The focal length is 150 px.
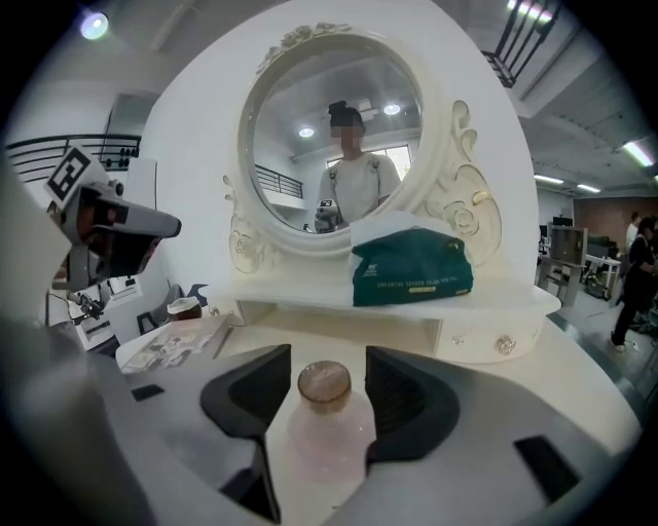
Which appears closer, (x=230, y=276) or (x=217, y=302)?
(x=217, y=302)

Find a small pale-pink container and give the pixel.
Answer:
(324, 422)

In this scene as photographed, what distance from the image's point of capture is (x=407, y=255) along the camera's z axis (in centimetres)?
16.2

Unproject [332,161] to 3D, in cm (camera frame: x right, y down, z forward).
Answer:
(0.8, -23.6, 30.9)

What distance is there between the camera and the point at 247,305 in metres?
0.33

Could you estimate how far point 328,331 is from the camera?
11.43 inches

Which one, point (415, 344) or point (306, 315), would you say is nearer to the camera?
point (415, 344)

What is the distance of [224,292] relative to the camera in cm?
32.0

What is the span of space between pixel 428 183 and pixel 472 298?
184mm

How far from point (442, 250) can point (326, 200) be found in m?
0.26

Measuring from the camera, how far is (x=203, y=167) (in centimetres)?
42.9

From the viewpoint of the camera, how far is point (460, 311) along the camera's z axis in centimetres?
13.5

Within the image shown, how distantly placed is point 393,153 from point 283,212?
28.1cm

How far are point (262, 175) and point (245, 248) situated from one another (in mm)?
211

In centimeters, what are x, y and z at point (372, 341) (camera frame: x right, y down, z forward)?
(7.4, 12.7, 24.4)

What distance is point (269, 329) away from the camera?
12.23 inches

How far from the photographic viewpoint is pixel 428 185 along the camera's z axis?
0.686 ft

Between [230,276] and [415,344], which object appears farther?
[230,276]
